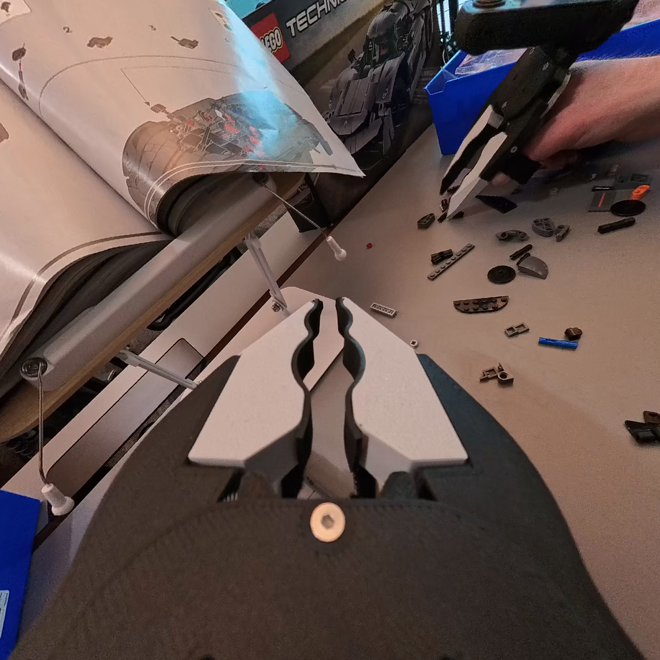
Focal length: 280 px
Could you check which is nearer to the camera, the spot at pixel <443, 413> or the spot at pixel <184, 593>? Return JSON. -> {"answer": "spot at pixel <184, 593>"}
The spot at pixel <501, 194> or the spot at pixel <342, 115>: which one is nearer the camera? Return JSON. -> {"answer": "spot at pixel <501, 194>"}
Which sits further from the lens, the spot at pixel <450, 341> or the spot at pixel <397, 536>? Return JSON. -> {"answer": "spot at pixel <450, 341>"}
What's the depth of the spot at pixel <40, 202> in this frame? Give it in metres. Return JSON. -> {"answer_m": 0.154}
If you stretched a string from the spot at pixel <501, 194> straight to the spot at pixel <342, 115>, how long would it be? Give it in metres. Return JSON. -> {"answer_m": 0.260}
